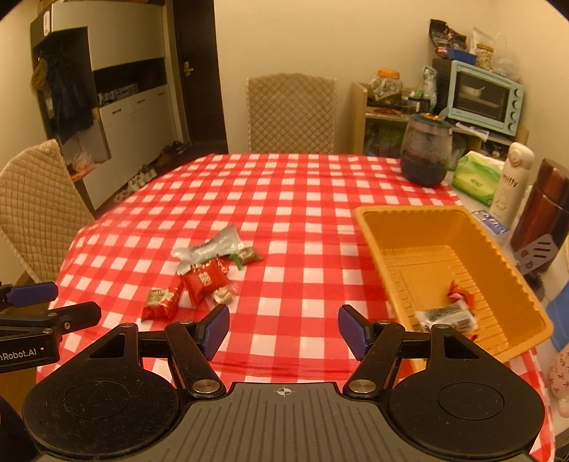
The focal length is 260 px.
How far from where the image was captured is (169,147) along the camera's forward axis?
9.037ft

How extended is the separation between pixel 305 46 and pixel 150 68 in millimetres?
2159

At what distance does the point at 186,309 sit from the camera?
1.074 ft

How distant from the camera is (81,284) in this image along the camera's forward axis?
36.0 centimetres

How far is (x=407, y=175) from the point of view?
0.575 m

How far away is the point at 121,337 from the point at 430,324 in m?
0.293

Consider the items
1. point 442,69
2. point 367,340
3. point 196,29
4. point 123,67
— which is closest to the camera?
point 367,340

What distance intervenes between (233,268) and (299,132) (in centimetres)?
100.6

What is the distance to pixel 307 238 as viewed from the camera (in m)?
0.426

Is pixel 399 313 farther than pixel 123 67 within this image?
No

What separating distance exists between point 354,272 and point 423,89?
48.05 inches

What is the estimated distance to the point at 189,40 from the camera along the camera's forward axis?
228.7 cm

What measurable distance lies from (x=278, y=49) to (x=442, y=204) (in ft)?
3.906

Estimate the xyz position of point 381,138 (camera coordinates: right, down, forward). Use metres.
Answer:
(0.541, -0.593, 1.321)

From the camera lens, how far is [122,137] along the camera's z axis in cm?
199.1

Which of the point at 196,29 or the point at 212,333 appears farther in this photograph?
the point at 196,29

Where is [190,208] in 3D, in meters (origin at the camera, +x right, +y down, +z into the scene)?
(-0.190, -0.077, 0.517)

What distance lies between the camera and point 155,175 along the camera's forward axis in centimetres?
241.1

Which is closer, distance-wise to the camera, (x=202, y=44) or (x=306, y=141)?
(x=306, y=141)

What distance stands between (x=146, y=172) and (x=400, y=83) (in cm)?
234.2

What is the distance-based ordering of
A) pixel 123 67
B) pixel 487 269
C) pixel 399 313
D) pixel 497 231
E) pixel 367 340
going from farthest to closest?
pixel 123 67 > pixel 497 231 > pixel 487 269 > pixel 399 313 > pixel 367 340

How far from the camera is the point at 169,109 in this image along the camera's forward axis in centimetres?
266.1

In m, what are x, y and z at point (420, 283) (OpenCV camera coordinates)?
(0.196, 0.054, 0.341)
